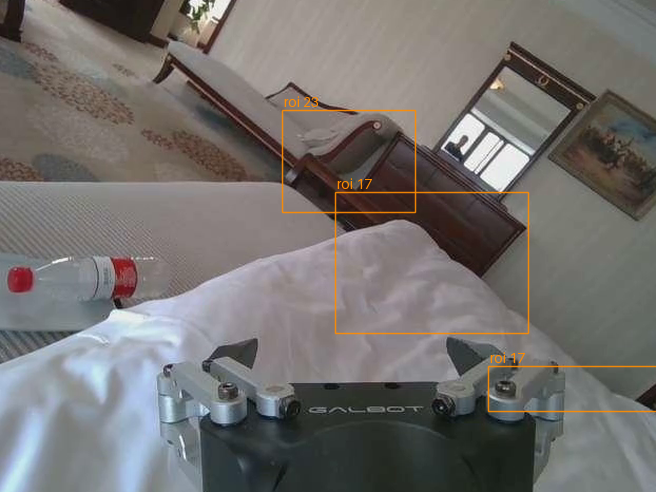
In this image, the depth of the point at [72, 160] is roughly 5.7 feet.
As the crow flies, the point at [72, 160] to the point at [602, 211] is 11.2 feet.
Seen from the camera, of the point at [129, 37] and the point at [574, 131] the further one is the point at [129, 37].
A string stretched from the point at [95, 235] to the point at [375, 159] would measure 9.4 feet.
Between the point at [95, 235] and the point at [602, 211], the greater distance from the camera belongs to the point at [602, 211].
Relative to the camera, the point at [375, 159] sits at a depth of 11.2 feet.
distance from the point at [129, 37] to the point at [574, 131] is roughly 13.5 feet
